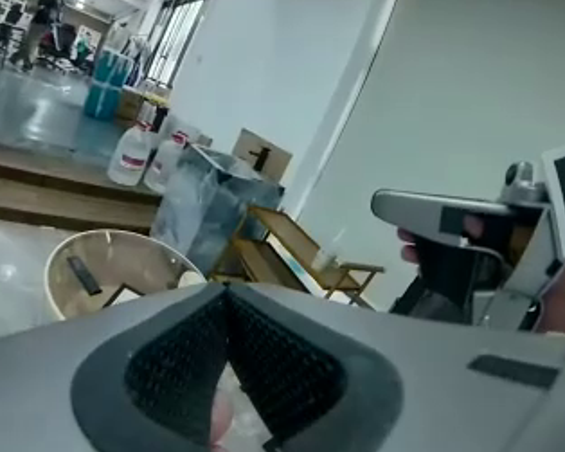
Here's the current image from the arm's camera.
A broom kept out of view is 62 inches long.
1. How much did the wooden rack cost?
The photo can't show what the wooden rack cost, so I can't tell.
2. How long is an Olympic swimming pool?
50 metres
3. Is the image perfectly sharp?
No, the image looks somewhat soft and blurry.
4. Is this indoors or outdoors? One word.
Indoors
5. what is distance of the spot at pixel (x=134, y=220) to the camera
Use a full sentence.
As far as I can tell, the spot at pixel (x=134, y=220) is 1.80 m from the camera.
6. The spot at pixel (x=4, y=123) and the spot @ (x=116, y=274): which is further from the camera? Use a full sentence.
Comparing the spot @ (x=116, y=274) and the spot at pixel (x=4, y=123), the more distant object is the spot at pixel (x=4, y=123).
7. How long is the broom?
The broom is 62 inches long.
